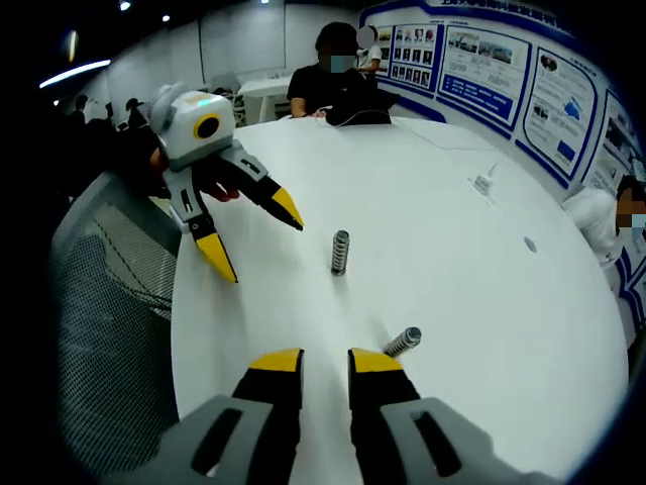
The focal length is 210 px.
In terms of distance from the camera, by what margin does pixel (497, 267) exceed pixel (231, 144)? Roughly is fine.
Approx. 45 mm
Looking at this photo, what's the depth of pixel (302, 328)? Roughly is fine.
Approx. 193 mm
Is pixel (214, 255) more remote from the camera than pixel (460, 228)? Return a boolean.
False
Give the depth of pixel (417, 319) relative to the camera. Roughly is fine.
Approx. 199 mm
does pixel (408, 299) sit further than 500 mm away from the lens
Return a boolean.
False
